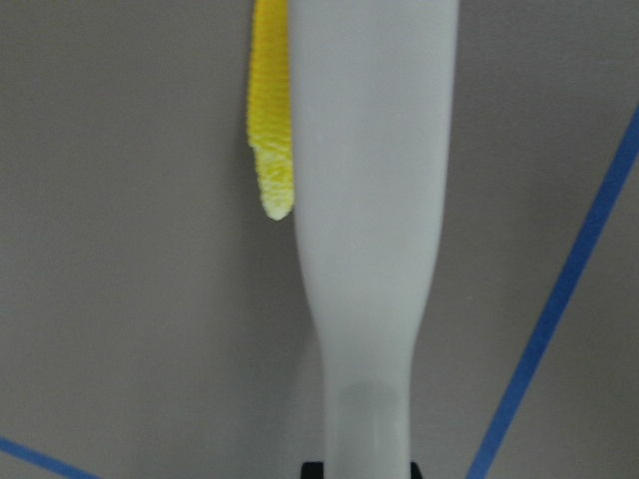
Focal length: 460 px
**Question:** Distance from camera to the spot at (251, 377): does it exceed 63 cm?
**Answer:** No.

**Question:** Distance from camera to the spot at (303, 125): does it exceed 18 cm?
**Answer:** No.

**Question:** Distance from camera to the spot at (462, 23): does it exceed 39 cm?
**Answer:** No.

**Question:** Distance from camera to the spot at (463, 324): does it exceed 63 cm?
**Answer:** No.

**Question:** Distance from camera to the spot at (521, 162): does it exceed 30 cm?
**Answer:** No.

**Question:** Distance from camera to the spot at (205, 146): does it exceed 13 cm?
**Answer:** Yes.

